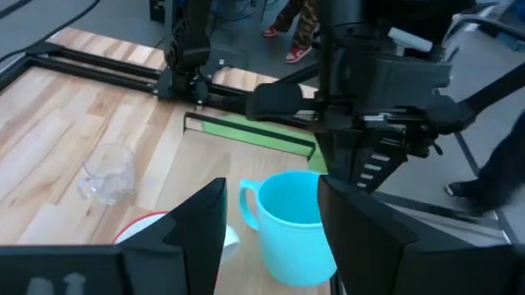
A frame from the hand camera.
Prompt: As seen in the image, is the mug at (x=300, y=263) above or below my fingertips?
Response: The mug at (x=300, y=263) appears below the fingertips in the image.

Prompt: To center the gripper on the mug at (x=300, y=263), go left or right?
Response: Should be right.

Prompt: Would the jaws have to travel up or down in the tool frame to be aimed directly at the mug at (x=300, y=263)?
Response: Shift down.

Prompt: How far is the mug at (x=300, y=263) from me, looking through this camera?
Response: 25.9 centimeters or so.

